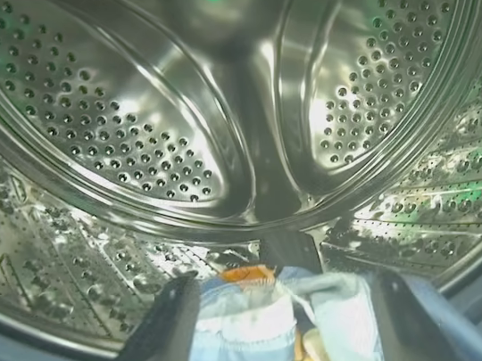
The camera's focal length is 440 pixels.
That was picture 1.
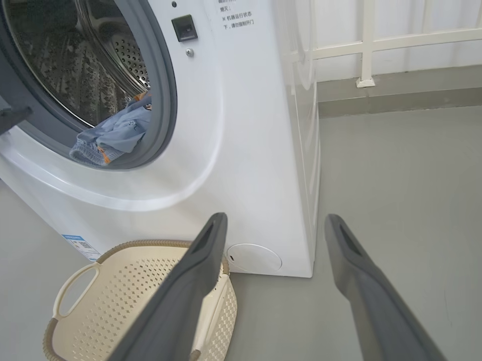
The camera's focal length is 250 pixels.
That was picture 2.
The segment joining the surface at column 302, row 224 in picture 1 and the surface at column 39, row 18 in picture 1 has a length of 13 inches.
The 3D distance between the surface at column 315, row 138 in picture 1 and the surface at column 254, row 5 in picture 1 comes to 6 inches.
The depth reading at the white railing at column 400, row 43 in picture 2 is 31 inches.
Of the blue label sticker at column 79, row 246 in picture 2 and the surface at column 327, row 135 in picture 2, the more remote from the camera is the surface at column 327, row 135 in picture 2.
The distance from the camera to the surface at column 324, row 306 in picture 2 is 17 inches.
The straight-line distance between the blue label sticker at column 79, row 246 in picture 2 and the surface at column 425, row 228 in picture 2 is 32 inches.
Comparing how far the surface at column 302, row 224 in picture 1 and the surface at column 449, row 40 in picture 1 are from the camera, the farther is the surface at column 302, row 224 in picture 1.
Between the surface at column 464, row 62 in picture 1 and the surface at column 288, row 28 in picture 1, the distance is 7 inches.
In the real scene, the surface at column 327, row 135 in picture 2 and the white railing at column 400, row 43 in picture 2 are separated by 16 inches, point to point.
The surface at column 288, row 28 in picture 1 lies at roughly 16 inches from the camera.
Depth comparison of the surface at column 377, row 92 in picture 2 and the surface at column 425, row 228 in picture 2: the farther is the surface at column 377, row 92 in picture 2.
